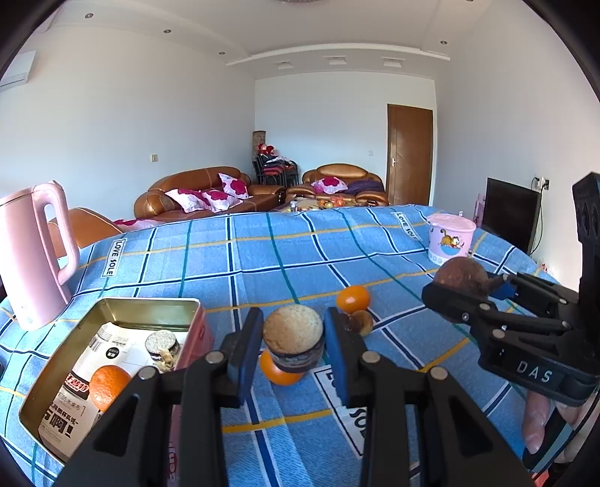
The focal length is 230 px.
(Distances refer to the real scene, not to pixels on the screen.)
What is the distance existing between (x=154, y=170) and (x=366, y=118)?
3.579 meters

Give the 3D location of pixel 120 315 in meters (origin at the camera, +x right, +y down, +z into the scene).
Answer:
(-0.215, 0.073, 0.218)

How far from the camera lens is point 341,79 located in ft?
10.833

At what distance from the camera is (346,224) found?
1.496 feet

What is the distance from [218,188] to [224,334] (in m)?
2.999

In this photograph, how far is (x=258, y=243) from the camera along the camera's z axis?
39.9 centimetres

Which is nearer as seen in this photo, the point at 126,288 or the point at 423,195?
the point at 126,288

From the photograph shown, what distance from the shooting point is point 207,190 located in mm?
2610

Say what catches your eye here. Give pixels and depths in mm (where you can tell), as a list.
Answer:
- pink cartoon tub [450, 240]: 342 mm
- open gold tin [150, 304]: 211 mm
- pink kettle [32, 255]
- orange [278, 373]
- blue checked cloth [263, 255]: 375 mm
- halved dark fruit [293, 339]: 109 mm

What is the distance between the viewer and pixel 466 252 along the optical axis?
342mm

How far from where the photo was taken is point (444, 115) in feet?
9.002

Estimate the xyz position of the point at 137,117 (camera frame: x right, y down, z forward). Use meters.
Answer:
(-1.750, -1.559, 1.779)

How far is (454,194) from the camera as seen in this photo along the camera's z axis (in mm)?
2917

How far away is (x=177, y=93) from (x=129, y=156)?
1149mm

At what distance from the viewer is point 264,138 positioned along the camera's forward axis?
418.5 centimetres

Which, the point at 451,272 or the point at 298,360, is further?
the point at 451,272

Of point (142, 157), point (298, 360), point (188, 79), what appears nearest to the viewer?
point (298, 360)

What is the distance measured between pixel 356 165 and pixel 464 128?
2124mm
